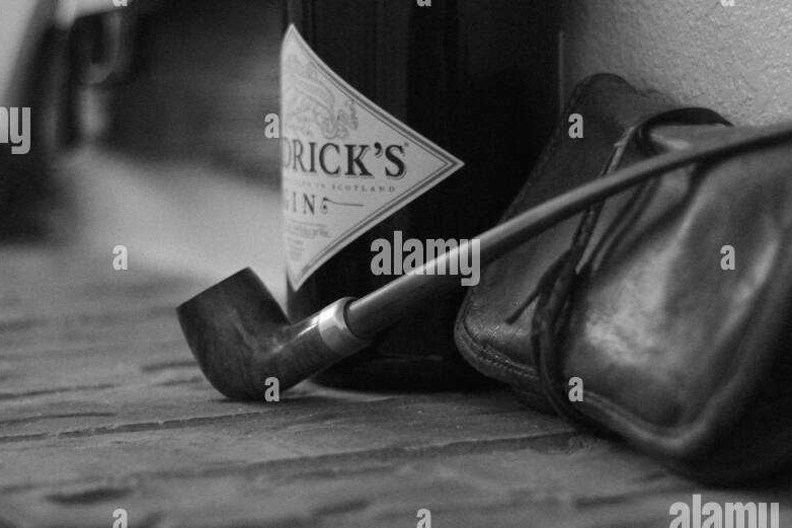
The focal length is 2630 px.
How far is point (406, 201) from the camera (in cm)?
84.8
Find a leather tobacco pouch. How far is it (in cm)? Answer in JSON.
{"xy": [703, 289], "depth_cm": 73.6}
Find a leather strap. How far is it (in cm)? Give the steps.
Location: (578, 260)
Endpoints: (542, 387), (679, 107)
Apparent span = sqrt((679 - 542)**2 + (387 - 107)**2) = 312 px
Real span ~ 9.3 cm
Distance from the camera = focal length * real span / apparent span = 2630 * 9.3 / 312 = 78.4 cm
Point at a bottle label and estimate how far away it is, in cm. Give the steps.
Location: (342, 159)
Endpoints: (295, 27), (353, 238)
Apparent span = sqrt((353 - 295)**2 + (238 - 27)**2) = 219 px
Real span ~ 7.1 cm
Distance from the camera = focal length * real span / apparent span = 2630 * 7.1 / 219 = 85.3 cm
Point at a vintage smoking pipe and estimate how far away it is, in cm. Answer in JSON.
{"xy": [346, 326], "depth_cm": 81.3}
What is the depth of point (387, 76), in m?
0.84
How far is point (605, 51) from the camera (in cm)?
88.5
